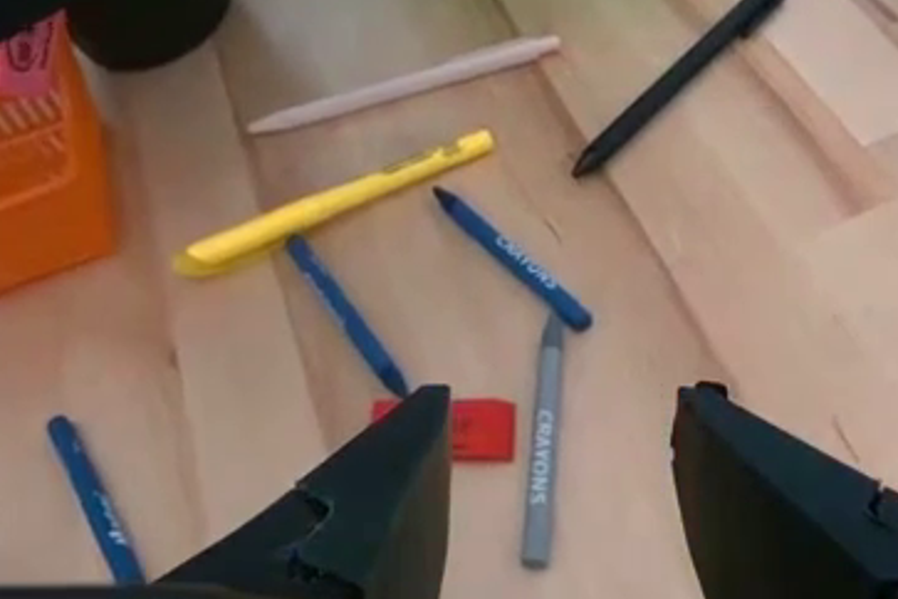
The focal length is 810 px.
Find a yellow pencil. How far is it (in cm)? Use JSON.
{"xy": [209, 258], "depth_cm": 32.0}
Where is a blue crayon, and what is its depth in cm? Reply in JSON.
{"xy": [505, 251], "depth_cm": 30.6}
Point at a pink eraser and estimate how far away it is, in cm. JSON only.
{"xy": [21, 55], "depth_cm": 30.5}
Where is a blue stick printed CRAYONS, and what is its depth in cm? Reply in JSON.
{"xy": [102, 518], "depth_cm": 27.7}
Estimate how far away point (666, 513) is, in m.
0.25
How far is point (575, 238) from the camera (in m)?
0.31
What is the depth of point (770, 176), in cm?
31.3
